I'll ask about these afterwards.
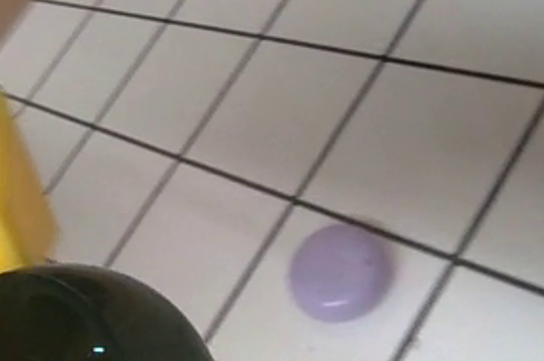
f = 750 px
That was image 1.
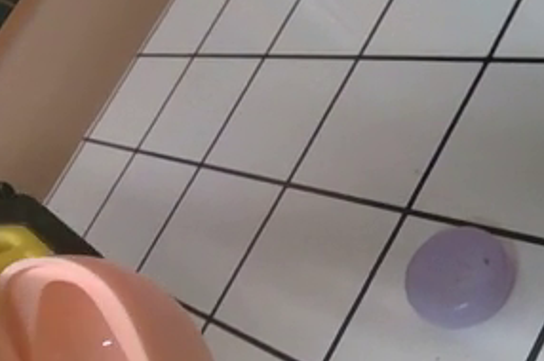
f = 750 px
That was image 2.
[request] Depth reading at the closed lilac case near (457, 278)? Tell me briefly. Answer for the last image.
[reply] Roughly 34.0 centimeters.
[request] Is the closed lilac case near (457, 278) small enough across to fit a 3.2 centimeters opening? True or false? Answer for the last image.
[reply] False
